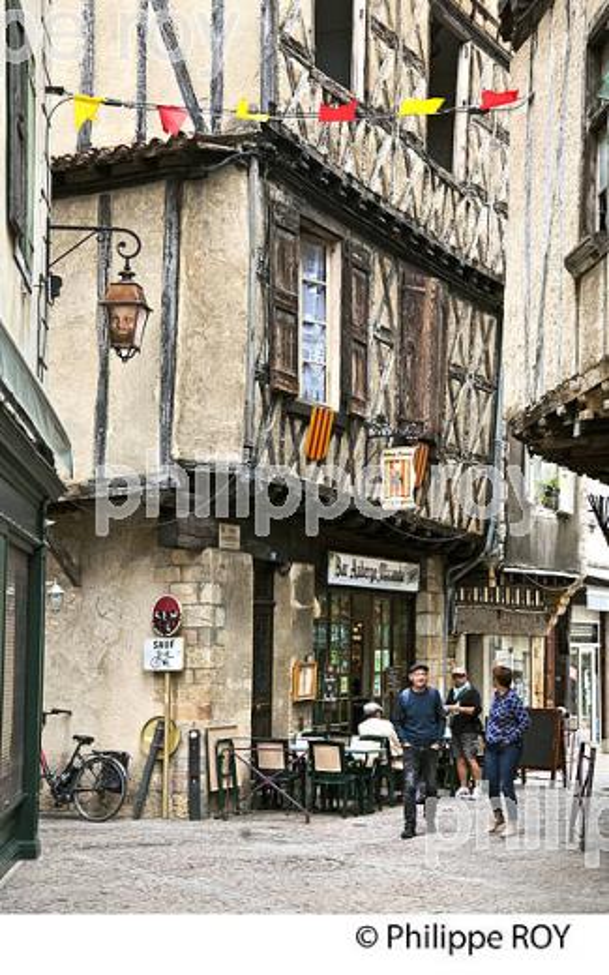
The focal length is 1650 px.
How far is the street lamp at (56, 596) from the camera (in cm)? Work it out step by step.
Edge pixels: (56, 579), (52, 612)
Actual size ≈ 31.8 cm
Size in the image = √((56 − 52)² + (612 − 579)²) = 33 px
Distance from the camera = focal length × actual size / size in the image = 1650 × 31.8 / 33 = 1590.0 cm
